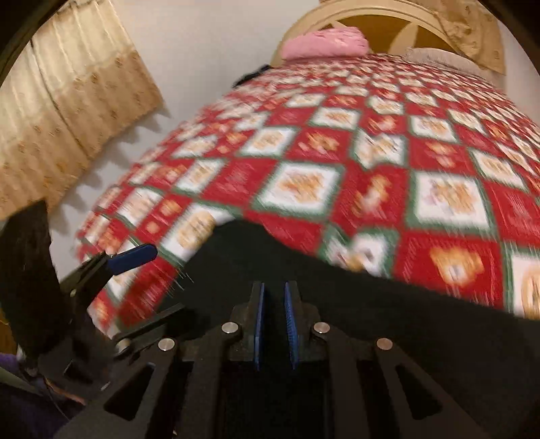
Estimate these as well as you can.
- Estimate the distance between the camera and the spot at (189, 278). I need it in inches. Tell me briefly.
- The spot at (189, 278) sits 6.2 inches from the camera.
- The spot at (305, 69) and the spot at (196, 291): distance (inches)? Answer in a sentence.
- Measured point to point, the spot at (305, 69) and the spot at (196, 291) are 43.1 inches apart.
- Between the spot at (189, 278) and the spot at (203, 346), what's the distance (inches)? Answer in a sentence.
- The spot at (203, 346) lies at a distance from the spot at (189, 278) of about 4.0 inches.
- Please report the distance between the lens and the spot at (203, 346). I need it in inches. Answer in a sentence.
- In this image, the depth of the spot at (203, 346) is roughly 2.5 inches.
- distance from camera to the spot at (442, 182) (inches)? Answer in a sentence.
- The picture puts the spot at (442, 182) at a depth of 6.0 inches.
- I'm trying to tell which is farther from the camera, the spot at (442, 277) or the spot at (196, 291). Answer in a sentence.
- Between the spot at (442, 277) and the spot at (196, 291), the one lying at greater depth is the spot at (196, 291).
